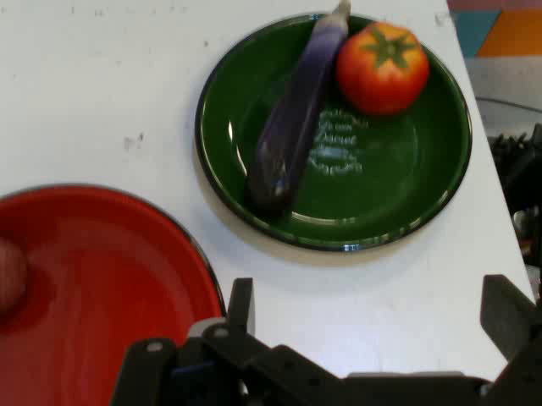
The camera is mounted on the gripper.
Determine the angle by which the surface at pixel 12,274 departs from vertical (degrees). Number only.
18

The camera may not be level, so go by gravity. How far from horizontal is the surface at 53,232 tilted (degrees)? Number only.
38

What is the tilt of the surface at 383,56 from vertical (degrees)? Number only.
81

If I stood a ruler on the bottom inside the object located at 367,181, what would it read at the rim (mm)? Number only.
30

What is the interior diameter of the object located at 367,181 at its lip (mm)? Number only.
211

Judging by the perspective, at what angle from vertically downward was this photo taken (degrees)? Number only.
25

